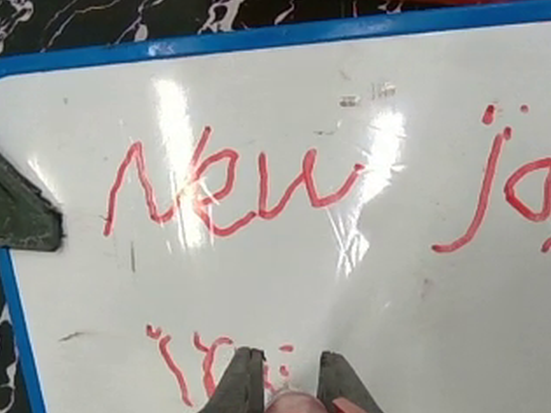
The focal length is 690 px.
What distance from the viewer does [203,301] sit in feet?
0.744

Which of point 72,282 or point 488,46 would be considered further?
point 72,282

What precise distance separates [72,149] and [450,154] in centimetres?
12.1

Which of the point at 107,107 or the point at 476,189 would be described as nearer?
the point at 476,189

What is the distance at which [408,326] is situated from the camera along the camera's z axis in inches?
8.14

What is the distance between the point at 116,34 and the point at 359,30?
292 mm

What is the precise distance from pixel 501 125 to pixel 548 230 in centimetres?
3.2

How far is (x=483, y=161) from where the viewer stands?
0.191m

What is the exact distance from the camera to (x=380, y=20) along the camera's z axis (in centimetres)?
19.4

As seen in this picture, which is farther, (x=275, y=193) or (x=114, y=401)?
(x=114, y=401)

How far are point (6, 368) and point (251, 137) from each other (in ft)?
0.747

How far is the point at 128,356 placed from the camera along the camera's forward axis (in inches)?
9.48

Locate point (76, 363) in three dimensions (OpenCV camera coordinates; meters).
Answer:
(-0.073, 0.057, 0.248)

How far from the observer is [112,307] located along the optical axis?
0.238 metres

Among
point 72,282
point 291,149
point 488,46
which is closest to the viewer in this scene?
point 488,46

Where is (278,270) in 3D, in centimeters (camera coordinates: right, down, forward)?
(0.1, 2.0, 21.7)

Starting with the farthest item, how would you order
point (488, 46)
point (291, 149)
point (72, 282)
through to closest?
point (72, 282) → point (291, 149) → point (488, 46)

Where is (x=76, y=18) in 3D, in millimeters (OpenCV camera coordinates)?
(-131, -122, 472)

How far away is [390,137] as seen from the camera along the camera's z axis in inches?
7.80

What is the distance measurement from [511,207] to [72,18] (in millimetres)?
366

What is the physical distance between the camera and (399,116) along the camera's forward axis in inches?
7.73

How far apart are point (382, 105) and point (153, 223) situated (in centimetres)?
8.3

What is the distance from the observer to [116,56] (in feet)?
0.719
